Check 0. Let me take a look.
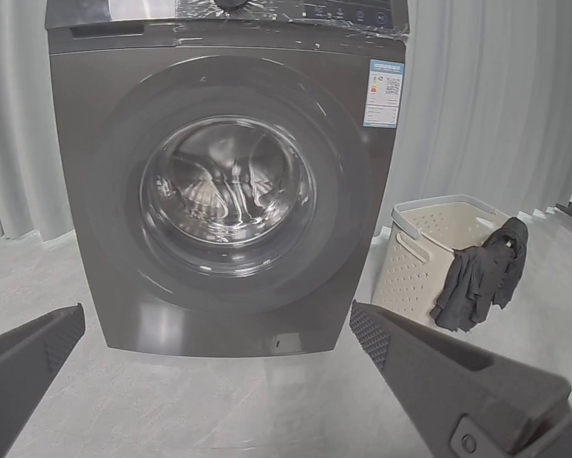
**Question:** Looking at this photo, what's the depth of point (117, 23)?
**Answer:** 28.4 centimeters

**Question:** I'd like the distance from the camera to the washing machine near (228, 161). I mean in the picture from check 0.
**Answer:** 46.3 centimeters

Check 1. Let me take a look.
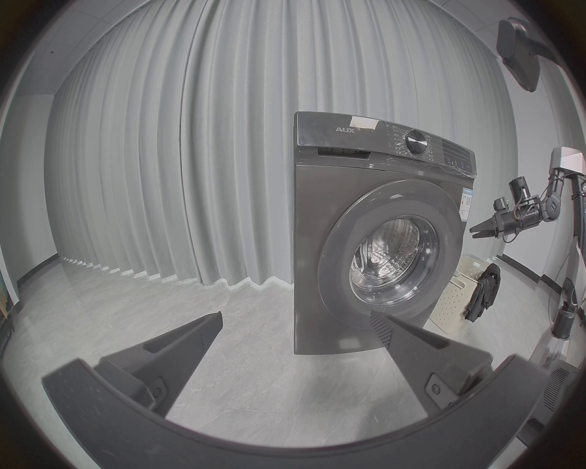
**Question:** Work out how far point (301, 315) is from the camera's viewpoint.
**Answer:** 47.6 centimeters

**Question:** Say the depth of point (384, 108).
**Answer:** 67.6 centimeters

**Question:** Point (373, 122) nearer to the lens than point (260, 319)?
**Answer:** yes

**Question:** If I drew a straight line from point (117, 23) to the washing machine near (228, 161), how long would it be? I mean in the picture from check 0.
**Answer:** 28.2 centimeters

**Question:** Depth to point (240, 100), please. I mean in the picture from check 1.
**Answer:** 66.3 centimeters

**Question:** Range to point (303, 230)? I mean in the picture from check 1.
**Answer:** 38.4 centimeters

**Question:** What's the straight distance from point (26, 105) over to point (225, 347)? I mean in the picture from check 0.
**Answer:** 101.9 centimeters

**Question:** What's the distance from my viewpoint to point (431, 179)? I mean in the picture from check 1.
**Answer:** 32.2 centimeters

